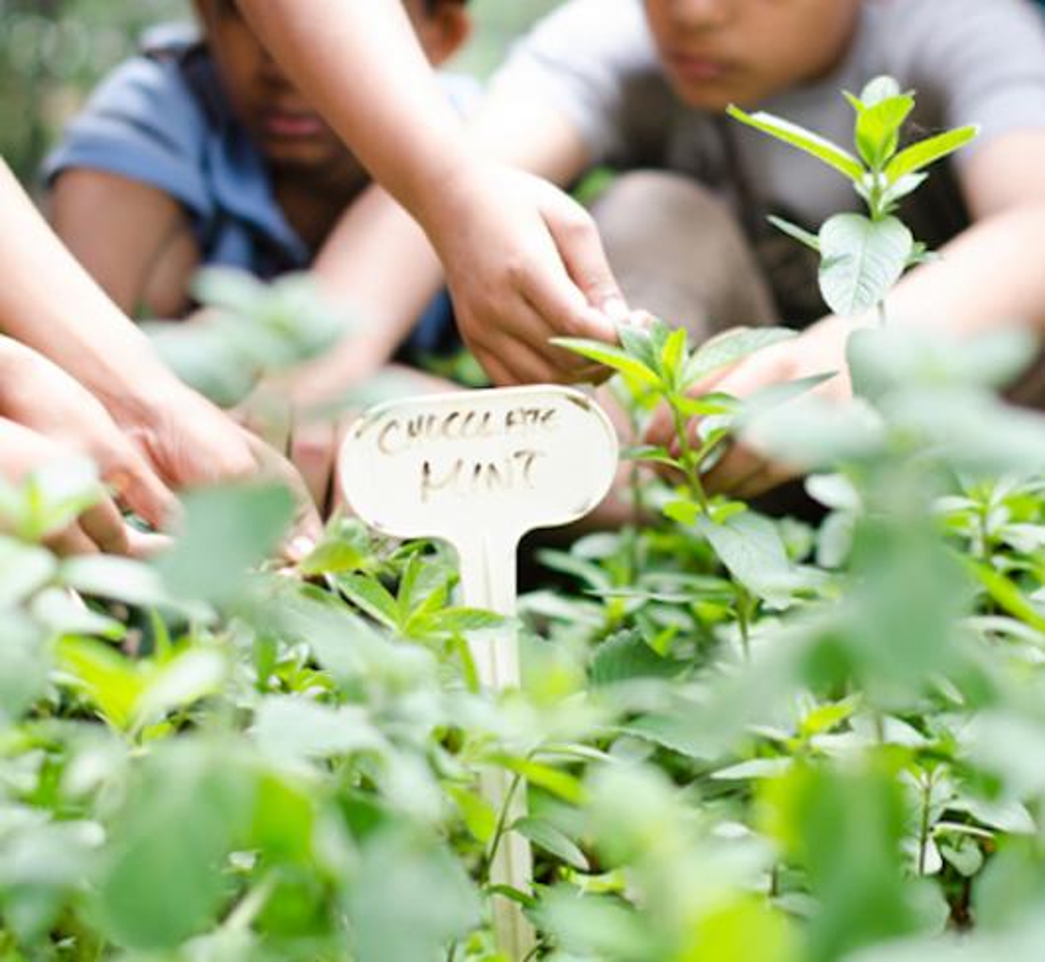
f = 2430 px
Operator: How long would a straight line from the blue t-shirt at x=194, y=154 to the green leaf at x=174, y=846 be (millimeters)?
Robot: about 830 mm
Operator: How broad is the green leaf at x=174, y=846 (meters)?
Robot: about 0.031 m
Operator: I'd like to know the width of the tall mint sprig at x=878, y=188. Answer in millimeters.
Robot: about 82 mm
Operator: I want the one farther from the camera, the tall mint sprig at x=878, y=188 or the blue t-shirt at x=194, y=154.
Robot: the blue t-shirt
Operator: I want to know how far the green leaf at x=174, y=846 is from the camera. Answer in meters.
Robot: about 0.634 m
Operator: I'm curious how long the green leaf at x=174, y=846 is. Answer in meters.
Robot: about 0.058 m
